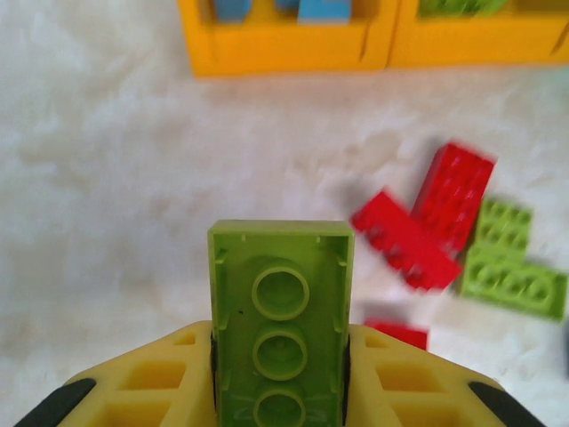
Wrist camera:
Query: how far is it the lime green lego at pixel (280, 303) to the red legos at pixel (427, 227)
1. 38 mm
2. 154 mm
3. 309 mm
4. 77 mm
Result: 2.
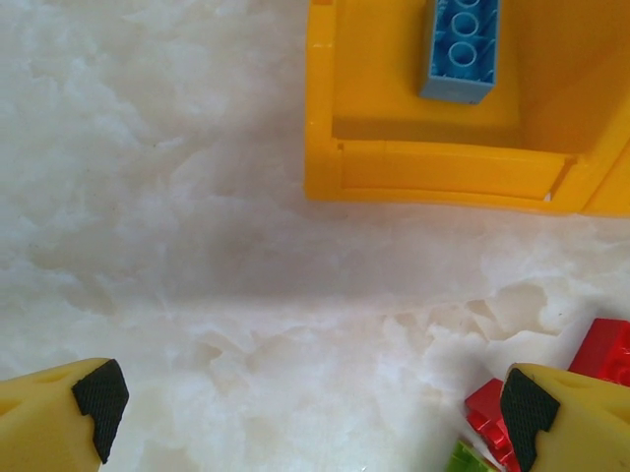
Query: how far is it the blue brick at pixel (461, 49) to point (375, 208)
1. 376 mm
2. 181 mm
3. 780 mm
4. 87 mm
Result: 4.
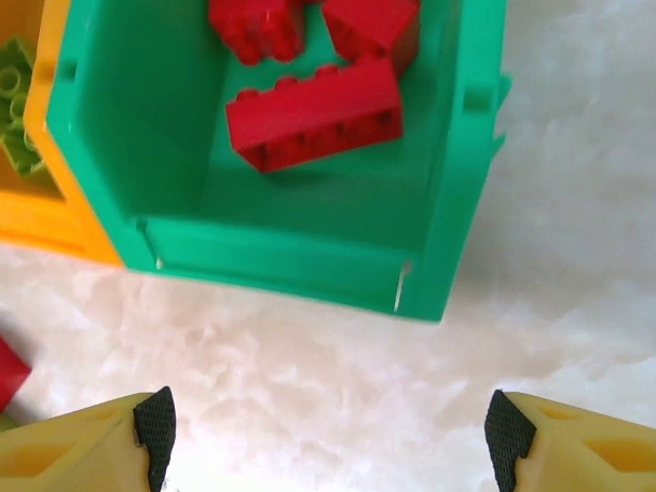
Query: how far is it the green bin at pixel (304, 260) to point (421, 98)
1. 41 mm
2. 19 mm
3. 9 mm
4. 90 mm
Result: 4.
